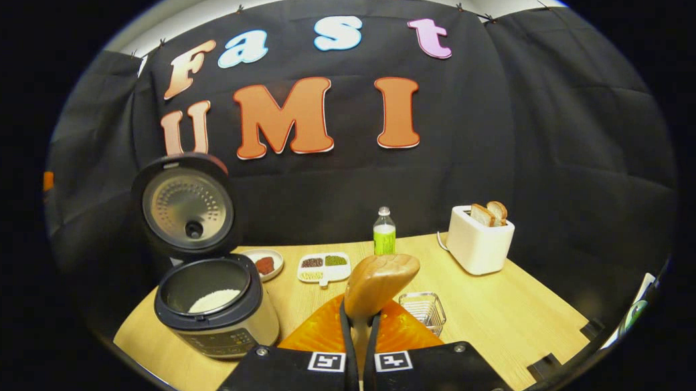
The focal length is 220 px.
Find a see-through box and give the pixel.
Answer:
(424, 309)

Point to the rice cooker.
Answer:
[215, 305]

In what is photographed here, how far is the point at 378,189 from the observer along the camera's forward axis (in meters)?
0.79

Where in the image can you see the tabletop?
(516, 315)

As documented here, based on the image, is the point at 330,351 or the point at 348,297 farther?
the point at 348,297

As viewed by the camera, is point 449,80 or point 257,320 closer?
point 257,320

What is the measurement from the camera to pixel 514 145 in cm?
73.8

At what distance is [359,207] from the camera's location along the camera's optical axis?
2.645 ft

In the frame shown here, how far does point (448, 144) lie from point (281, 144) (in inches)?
24.99

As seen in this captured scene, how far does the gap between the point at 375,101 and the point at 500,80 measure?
25.64 inches

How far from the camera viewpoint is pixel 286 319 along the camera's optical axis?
39.9cm

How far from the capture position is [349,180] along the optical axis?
0.78 meters

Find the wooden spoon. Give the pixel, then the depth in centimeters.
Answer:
[380,279], 9.6 centimeters

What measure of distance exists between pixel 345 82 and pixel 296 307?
0.81 metres

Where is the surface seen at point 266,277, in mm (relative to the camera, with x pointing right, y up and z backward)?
(-246, -278, -564)

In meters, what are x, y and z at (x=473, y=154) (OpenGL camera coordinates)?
(0.517, 0.198, -0.760)

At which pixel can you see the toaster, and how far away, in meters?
[480, 240], 0.459 meters

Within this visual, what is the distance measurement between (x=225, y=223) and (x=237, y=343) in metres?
0.28

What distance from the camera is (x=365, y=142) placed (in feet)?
2.44

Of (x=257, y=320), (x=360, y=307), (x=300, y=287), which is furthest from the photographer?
(x=300, y=287)

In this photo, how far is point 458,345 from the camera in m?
0.06

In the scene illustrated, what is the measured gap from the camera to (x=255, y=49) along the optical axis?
60.8 cm
